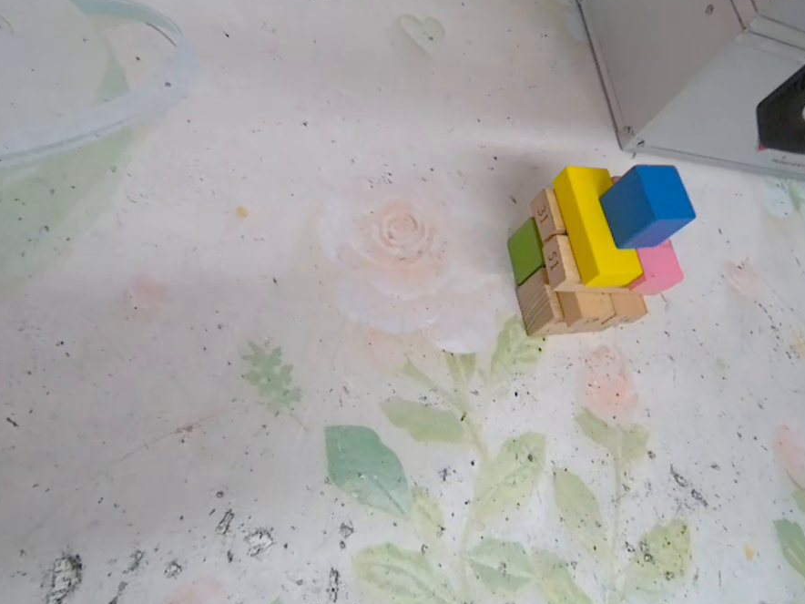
Prompt: How far should the jaws open to grab the blue block at (646, 206)?
Options: 7.0 centimetres | 12.0 centimetres | 4.0 centimetres
Response: 4.0 centimetres

Prompt: farther from camera: the green block at (524, 244) or the blue block at (646, 206)?
Options: the green block | the blue block
Response: the green block

Prompt: Judging from the image, how far is the blue block at (646, 206) from the green block at (524, 244)?
Options: 8.8 centimetres | 13.9 centimetres
Response: 8.8 centimetres

